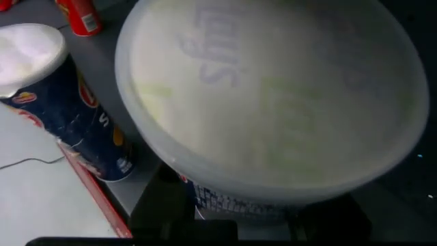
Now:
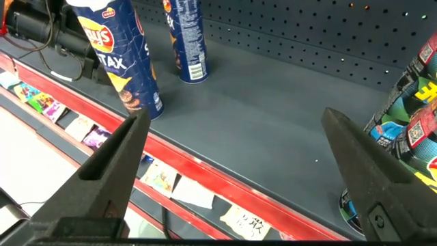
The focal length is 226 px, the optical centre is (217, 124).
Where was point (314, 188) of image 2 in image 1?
out of view
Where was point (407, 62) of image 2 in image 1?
out of view
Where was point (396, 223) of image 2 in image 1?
on the gripper
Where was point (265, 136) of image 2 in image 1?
out of view
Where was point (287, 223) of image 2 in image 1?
out of view
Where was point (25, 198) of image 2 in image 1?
[35, 156]
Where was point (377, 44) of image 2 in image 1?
out of view
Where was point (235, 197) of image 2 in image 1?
out of view
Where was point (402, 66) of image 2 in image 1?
out of view
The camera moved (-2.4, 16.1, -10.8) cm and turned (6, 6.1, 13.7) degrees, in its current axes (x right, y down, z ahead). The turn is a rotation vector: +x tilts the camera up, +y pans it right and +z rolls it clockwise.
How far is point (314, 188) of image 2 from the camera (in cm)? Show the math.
In image 1: out of view, so can't triangulate
Depth by eye ≈ 30.1 cm
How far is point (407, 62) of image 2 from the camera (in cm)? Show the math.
In image 1: out of view, so can't triangulate
Depth by eye ≈ 36.9 cm
